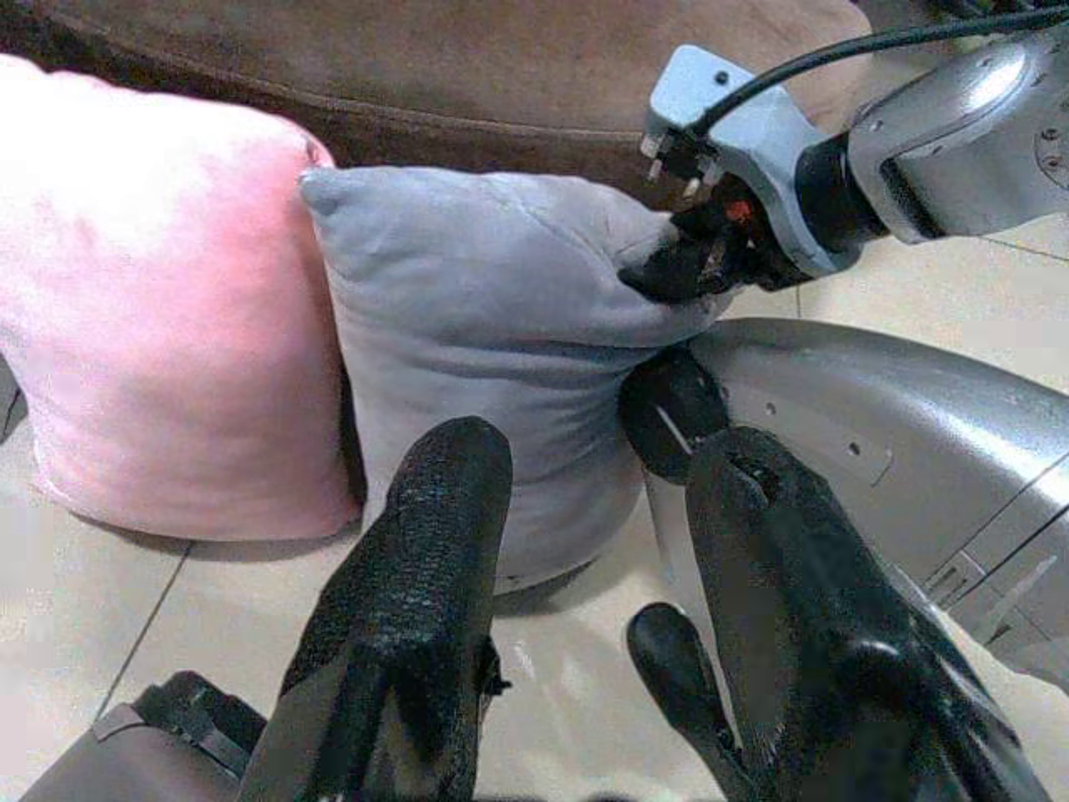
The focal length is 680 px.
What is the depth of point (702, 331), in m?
0.404
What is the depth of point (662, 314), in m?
0.370
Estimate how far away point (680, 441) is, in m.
0.407
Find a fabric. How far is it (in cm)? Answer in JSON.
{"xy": [480, 299], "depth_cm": 35.6}
